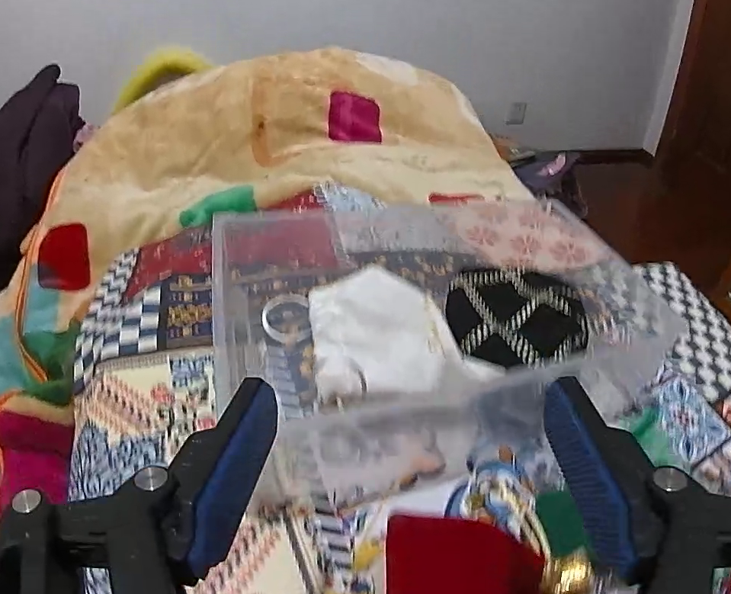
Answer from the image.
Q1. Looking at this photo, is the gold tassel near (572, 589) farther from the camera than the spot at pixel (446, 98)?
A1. no

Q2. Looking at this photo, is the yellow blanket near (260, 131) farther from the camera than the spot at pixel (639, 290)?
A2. yes

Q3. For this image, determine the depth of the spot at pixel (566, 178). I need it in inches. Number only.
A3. 58.0

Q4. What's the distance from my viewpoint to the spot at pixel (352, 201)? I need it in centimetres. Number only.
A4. 49.3

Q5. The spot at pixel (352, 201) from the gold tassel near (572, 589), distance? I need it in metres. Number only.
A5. 0.421

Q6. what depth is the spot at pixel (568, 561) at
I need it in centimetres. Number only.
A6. 15.4

